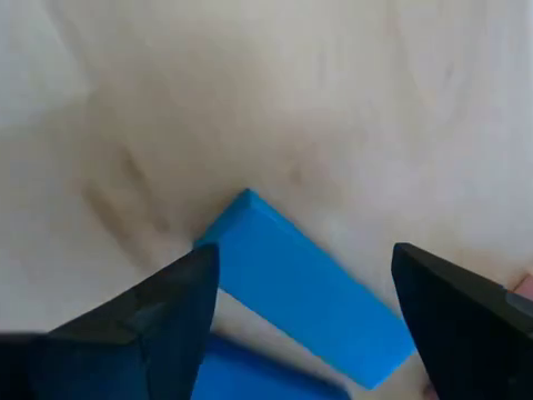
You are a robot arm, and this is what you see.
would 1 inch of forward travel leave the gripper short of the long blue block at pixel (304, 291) no
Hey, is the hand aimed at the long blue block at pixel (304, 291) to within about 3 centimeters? yes
